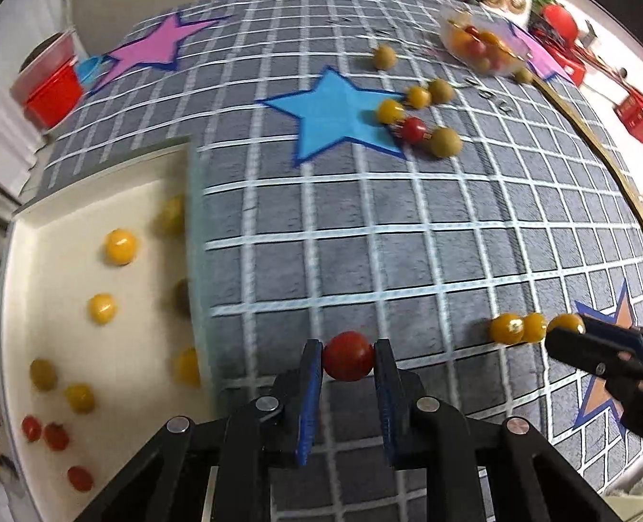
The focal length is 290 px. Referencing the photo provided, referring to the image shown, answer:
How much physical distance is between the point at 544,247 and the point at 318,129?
0.674ft

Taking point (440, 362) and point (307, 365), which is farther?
point (440, 362)

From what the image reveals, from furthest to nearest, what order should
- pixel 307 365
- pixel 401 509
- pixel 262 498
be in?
pixel 401 509, pixel 307 365, pixel 262 498

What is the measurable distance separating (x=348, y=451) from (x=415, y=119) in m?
0.232

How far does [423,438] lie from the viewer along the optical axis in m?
0.062

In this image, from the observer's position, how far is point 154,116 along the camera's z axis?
0.747 ft

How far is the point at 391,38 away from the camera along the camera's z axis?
277 mm

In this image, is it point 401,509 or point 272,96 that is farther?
point 272,96

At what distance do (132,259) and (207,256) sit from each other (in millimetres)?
56

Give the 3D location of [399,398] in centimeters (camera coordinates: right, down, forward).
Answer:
(2.2, 4.0, 7.6)

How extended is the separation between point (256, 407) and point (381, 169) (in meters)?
0.180

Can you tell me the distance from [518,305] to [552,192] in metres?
0.128

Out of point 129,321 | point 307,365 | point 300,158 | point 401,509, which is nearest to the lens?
point 307,365

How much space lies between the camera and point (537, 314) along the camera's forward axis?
6.02 inches

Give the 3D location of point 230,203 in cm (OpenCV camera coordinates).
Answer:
(-6.3, -4.0, 19.3)

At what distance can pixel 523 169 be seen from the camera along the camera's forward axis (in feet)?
0.697

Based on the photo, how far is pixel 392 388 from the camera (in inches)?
3.21

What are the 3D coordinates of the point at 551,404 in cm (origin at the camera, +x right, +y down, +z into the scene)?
(16.3, 10.3, 14.4)

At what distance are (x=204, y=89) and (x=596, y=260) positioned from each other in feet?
1.347

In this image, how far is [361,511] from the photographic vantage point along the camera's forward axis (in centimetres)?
12.6

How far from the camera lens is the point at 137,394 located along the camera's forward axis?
14.4cm

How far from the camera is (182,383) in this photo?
0.149 meters

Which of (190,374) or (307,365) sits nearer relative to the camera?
(307,365)
